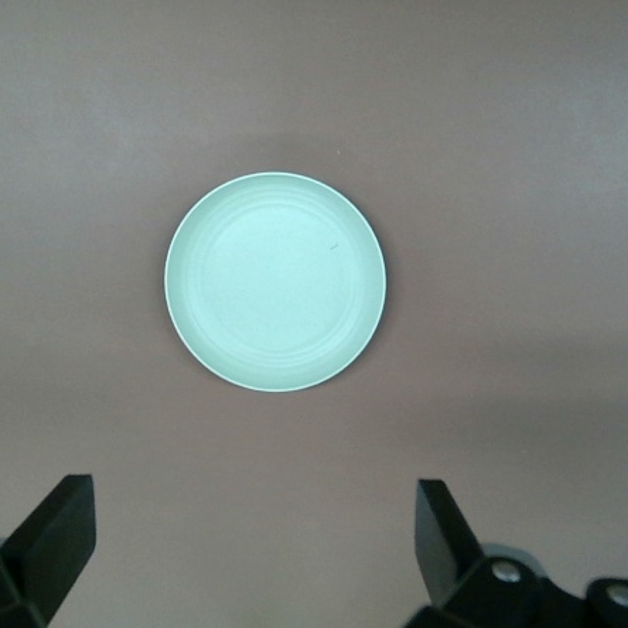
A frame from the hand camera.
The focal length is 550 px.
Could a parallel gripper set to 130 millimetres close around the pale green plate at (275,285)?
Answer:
No.
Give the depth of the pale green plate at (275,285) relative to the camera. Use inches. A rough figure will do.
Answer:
23 inches.
